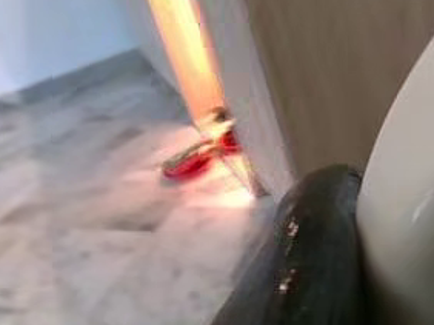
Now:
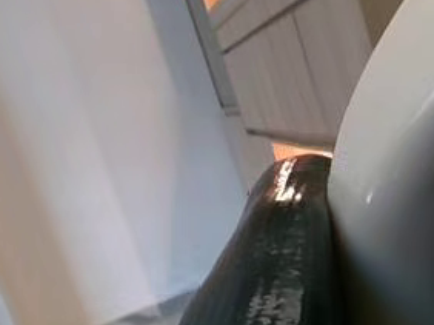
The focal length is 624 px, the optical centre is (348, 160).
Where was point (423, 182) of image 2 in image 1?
moved
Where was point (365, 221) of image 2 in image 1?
moved
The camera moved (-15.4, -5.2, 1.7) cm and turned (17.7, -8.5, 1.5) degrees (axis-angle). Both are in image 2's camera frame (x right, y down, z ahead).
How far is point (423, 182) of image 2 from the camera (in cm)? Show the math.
Same point in image 1: it moved, so can't triangulate
Depth ≈ 6.5 cm
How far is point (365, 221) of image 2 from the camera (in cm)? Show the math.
Same point in image 1: it moved, so can't triangulate
Depth ≈ 7.0 cm
